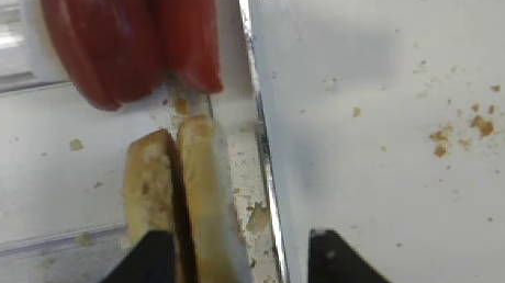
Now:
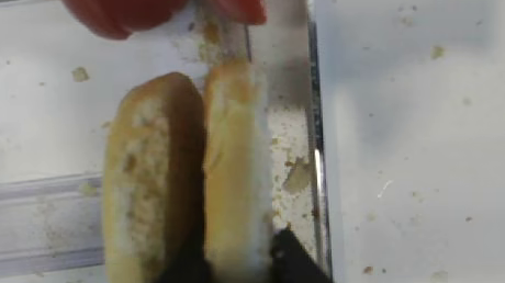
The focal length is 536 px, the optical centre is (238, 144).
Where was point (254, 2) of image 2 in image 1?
[213, 76]
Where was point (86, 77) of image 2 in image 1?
[80, 146]
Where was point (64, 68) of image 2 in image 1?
[62, 140]
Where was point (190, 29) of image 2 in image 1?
[164, 103]
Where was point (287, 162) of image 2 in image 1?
[248, 207]
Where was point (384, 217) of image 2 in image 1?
hidden
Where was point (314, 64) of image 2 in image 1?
[262, 122]
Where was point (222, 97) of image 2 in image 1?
[190, 136]
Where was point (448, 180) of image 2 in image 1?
[378, 213]
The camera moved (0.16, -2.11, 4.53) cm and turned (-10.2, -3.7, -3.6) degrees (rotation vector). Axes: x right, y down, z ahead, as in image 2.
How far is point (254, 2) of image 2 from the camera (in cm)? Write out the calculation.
In image 1: (213, 76)
Lens distortion: small
With the camera's turn undone = (213, 76) rotated by (10.2, 3.7, 3.6) degrees = (255, -25)
Parallax in y = -25 − 2 = -27 px
Pixels from centre = -25 − 144 = -169 px
Depth = (focal length × move down − pixels from centre × move ahead) ÷ parallax = (536 × (-2.11) − (-169) × 4.53) ÷ (-27) = (-1130.96 − (-765.57)) ÷ (-27) = -365.39 ÷ (-27) = 13.5 cm
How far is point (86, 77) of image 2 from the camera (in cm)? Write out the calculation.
In image 1: (80, 146)
Lens distortion: small
With the camera's turn undone = (80, 146) rotated by (10.2, 3.7, 3.6) degrees = (118, 41)
Parallax in y = 41 − 77 = -36 px
Pixels from centre = 41 − 144 = -103 px
Depth = (focal length × move down − pixels from centre × move ahead) ÷ parallax = (536 × (-2.11) − (-103) × 4.53) ÷ (-36) = (-1130.96 − (-466.59)) ÷ (-36) = -664.37 ÷ (-36) = 18.5 cm
